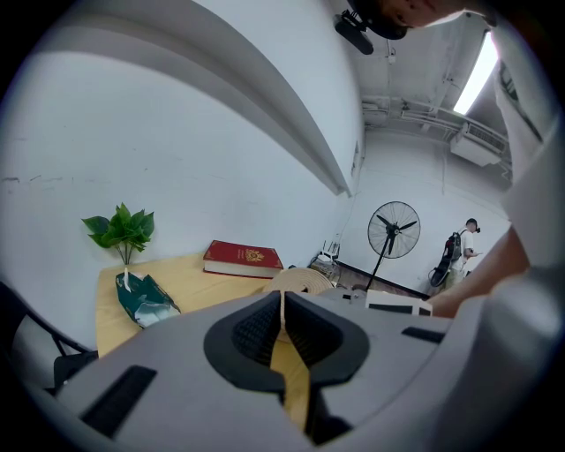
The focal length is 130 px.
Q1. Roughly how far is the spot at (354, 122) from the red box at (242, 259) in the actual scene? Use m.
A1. About 2.070m.

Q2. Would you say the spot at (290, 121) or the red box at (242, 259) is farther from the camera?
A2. The spot at (290, 121).

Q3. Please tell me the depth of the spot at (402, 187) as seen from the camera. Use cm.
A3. About 210.9cm.

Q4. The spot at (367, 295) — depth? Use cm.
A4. About 13.3cm.

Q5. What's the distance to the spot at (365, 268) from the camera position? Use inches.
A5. About 98.8in.

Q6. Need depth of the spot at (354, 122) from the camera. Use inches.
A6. About 54.0in.

